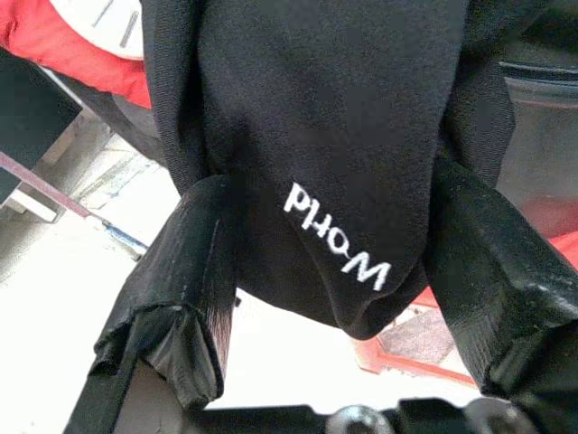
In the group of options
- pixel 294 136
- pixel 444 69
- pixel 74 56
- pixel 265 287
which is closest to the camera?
pixel 444 69

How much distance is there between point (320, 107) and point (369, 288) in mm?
45

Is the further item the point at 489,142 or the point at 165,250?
the point at 489,142

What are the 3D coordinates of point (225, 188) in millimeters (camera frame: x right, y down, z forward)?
(-15, -6, 87)

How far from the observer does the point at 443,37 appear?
61mm

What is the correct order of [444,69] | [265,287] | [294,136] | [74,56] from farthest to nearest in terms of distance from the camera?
[74,56], [265,287], [294,136], [444,69]

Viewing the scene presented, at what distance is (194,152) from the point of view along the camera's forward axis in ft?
0.341

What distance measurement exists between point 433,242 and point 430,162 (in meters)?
0.020

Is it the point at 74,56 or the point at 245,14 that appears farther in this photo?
the point at 74,56

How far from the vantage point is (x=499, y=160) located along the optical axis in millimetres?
97

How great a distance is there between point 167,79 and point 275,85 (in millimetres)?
31

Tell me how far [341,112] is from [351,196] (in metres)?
0.018

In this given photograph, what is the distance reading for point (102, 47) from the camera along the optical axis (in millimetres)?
698

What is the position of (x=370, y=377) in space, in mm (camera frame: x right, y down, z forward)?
(159, 321, 715)

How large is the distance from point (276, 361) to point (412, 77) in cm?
82.1

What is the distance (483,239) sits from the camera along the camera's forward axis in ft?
0.213

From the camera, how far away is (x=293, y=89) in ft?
0.258

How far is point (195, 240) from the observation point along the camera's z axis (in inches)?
2.63

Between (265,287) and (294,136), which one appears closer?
(294,136)

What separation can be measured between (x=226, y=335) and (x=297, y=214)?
0.035 metres

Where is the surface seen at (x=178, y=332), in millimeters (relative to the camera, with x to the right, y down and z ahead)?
(-17, 19, 57)

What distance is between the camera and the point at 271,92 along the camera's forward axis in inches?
3.24

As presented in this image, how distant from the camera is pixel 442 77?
6.3cm
